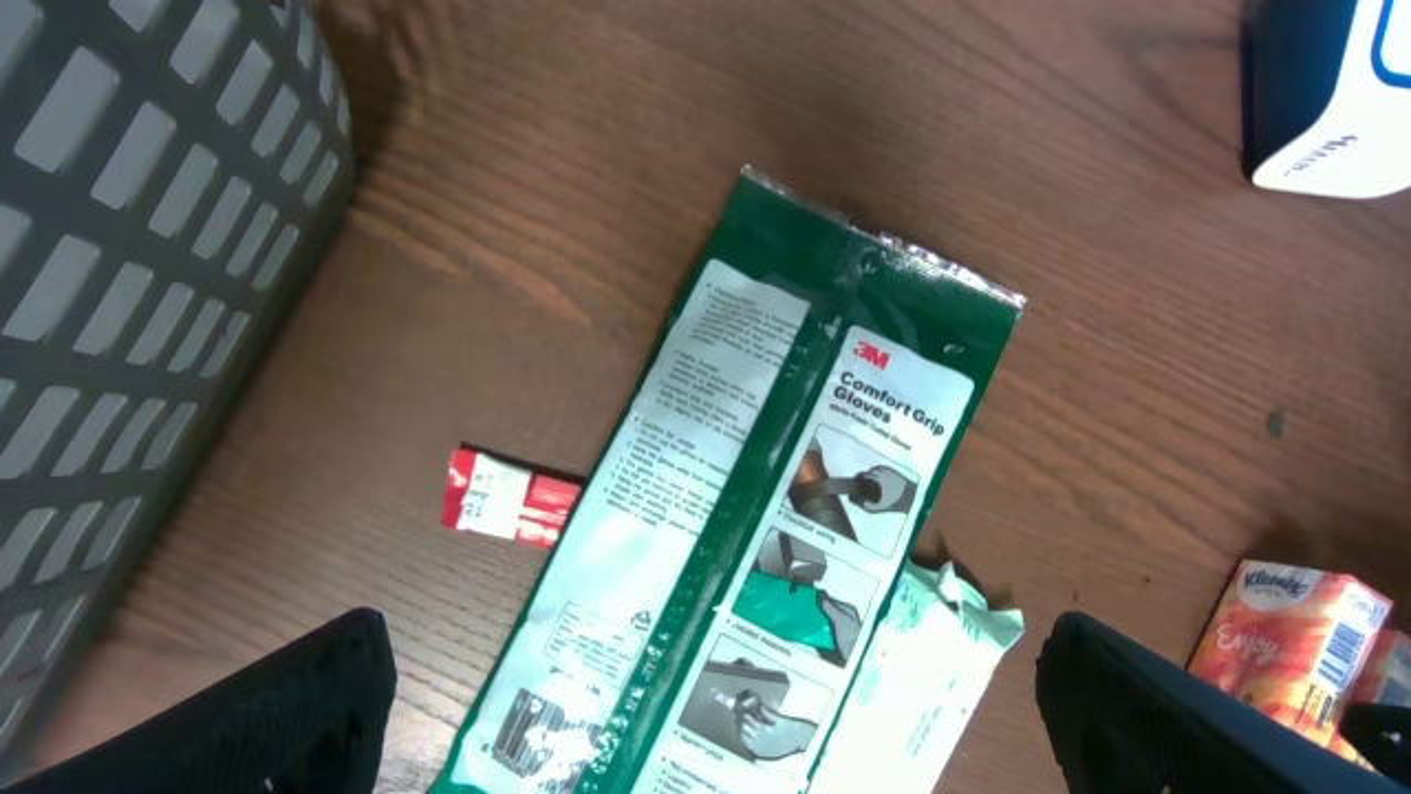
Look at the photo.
Which of the small red packet @ (512, 499) or the green glove package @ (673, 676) leaves more empty space between itself and the bottom of the image?
[1] the green glove package
[2] the small red packet
[2]
Which is nearer to bumping into the bottom border of the picture: the green glove package or the small red packet @ (512, 499)?
[1] the green glove package
[2] the small red packet
[1]
